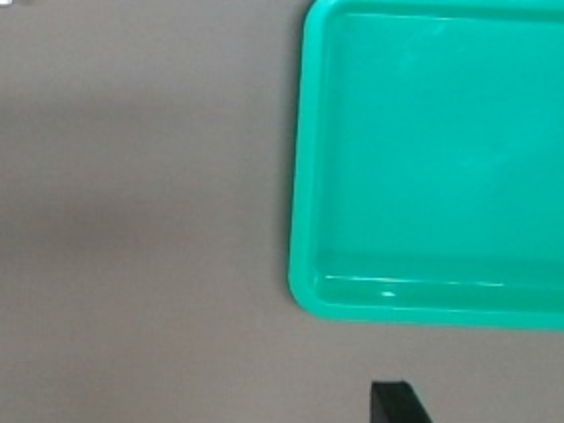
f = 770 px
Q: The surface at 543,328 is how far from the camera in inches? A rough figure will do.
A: 26 in
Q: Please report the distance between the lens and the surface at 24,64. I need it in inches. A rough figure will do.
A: 23 in
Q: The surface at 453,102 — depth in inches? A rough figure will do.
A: 24 in
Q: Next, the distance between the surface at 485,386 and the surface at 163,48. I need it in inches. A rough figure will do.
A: 15 in
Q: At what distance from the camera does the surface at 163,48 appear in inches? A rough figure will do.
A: 23 in
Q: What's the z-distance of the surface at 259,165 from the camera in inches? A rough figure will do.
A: 24 in
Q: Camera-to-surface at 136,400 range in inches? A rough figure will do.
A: 26 in
